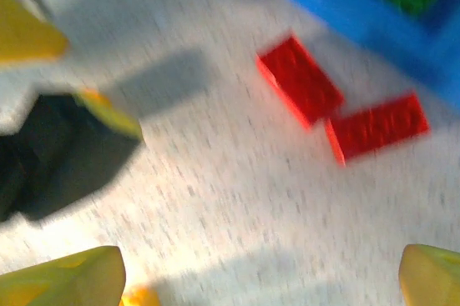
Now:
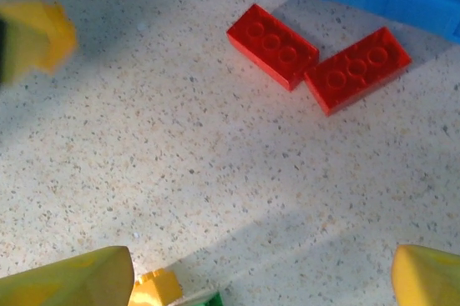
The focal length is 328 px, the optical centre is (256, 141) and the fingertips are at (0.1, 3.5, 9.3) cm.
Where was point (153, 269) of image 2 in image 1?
[136, 284]
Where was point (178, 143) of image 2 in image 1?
[180, 157]
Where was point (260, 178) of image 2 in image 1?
[260, 210]
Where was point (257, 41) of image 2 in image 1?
[286, 73]
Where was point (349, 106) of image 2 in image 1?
[361, 159]
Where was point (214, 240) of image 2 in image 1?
[203, 265]
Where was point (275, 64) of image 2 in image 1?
[299, 101]
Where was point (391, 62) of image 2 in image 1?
[412, 128]
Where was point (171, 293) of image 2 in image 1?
out of view
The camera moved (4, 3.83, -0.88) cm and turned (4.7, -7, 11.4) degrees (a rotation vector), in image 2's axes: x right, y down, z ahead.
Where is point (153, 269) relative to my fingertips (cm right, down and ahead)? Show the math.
In image 1: (136, 284)
Lens distortion: small
With the camera's turn undone = (136, 284) rotated by (-4.7, 7, -11.4) degrees = (209, 330)
Disparity in y = 330 - 269 = 61 px
Pixels from centre = 330 - 141 = 189 px
Depth = (focal length * move down - pixels from centre * move ahead) / disparity = (328 * 3.83 - 189 * (-0.88)) / 61 = (1256.24 - (-166.32)) / 61 = 1422.56 / 61 = 23.3 cm
Right of the camera = (x - centre x) * depth / focal length = (153 - 256) * 23.3 / 328 = -7.3 cm
Down from the camera = (y - centre y) * depth / focal length = (269 - 141) * 23.3 / 328 = 9.1 cm
Offset = (right, down, depth) - fingertips = (-7.3, 9.1, 23.3) - (0.1, 3.5, 9.3) = (-7.4, 5.6, 14.0) cm
Between the fingers? no
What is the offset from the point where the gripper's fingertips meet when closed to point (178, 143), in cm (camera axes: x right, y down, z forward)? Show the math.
In image 1: (180, 157)
Lens distortion: small
With the camera's turn undone = (180, 157) rotated by (-4.7, 7, -11.4) degrees = (228, 194)
Disparity in y = 194 - 143 = 51 px
Pixels from centre = 194 - 141 = 53 px
Depth = (focal length * move down - pixels from centre * move ahead) / disparity = (328 * 3.83 - 53 * (-0.88)) / 51 = (1256.24 - (-46.64)) / 51 = 1302.88 / 51 = 25.5 cm
Right of the camera = (x - centre x) * depth / focal length = (178 - 256) * 25.5 / 328 = -6.1 cm
Down from the camera = (y - centre y) * depth / focal length = (143 - 141) * 25.5 / 328 = 0.2 cm
Offset = (right, down, depth) - fingertips = (-6.1, 0.2, 25.5) - (0.1, 3.5, 9.3) = (-6.2, -3.3, 16.2) cm
Between the fingers? no
